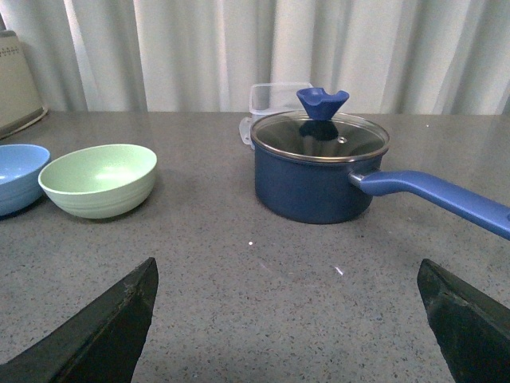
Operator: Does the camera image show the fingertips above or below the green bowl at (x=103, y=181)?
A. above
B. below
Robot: B
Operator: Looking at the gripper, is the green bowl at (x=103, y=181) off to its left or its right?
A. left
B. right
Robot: A
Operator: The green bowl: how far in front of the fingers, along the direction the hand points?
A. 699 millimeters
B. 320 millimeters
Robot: B
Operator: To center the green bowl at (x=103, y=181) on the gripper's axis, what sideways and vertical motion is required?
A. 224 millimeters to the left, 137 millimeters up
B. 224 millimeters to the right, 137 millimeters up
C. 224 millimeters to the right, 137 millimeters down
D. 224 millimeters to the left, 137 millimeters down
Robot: D
